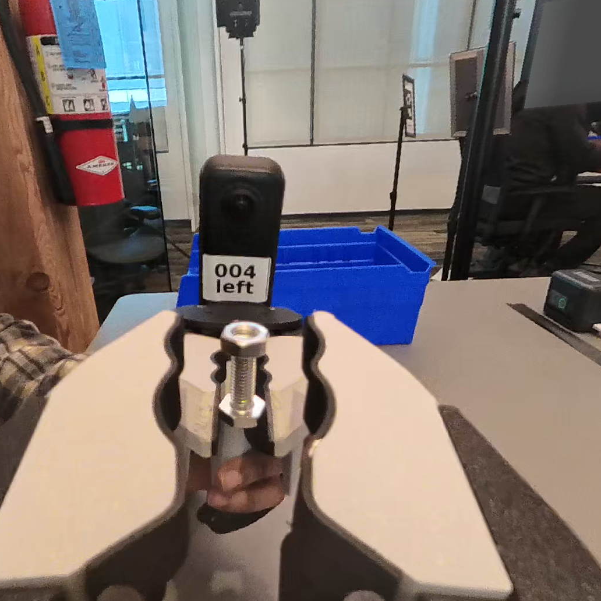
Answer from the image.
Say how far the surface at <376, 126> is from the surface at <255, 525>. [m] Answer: approx. 5.417 m
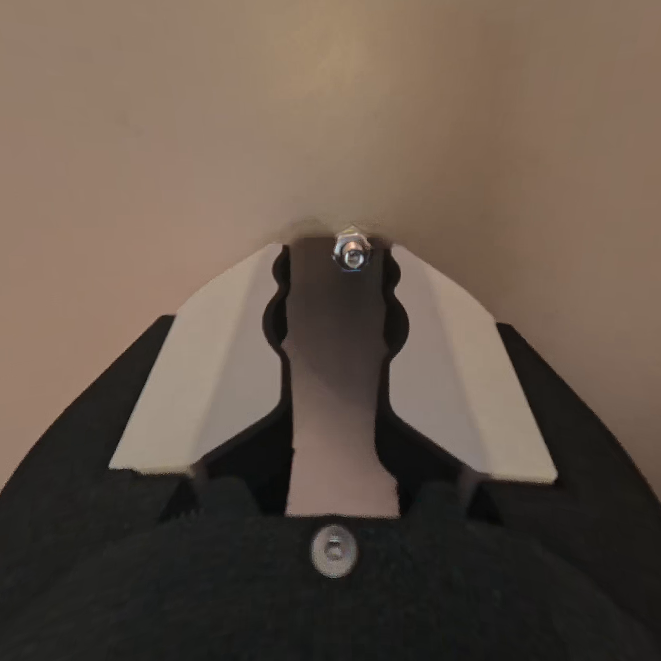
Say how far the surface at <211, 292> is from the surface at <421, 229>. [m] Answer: approx. 0.092 m
